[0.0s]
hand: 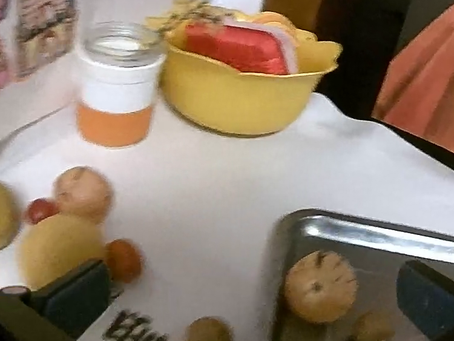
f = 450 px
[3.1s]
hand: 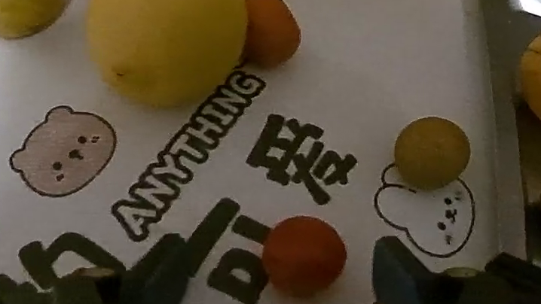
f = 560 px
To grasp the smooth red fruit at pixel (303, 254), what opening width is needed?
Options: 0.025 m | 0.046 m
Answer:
0.025 m
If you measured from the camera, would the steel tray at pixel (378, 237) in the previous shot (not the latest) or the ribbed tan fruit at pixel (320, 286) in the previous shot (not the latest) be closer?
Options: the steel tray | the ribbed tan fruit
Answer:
the ribbed tan fruit
